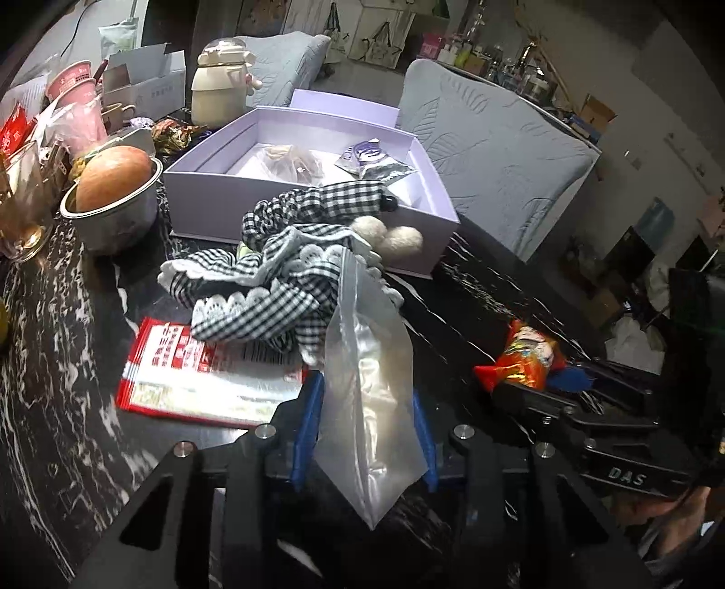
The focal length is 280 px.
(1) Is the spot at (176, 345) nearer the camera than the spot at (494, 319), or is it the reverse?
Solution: spot at (176, 345)
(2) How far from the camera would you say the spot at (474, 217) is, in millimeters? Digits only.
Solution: 518
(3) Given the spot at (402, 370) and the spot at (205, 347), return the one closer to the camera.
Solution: spot at (402, 370)
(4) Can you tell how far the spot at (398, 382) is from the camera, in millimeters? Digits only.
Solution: 107
